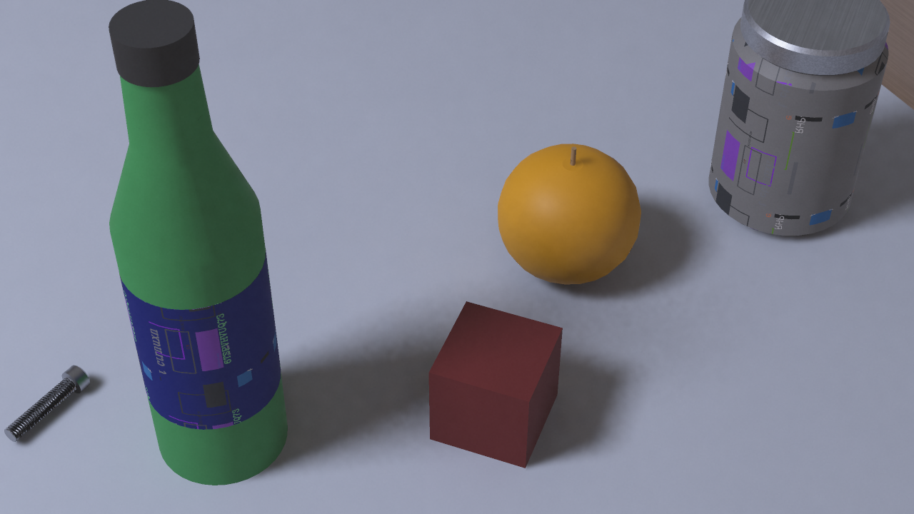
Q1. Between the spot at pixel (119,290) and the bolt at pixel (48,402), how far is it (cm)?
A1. 8.5 cm.

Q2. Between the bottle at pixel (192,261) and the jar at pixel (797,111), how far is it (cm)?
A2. 31.6 cm.

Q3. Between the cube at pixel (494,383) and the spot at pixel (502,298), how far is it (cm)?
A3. 10.9 cm.

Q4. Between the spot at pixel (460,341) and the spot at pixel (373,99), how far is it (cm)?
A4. 24.7 cm.

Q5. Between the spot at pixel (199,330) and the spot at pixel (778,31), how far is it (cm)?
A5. 31.5 cm.

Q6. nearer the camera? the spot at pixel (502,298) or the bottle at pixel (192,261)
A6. The bottle at pixel (192,261).

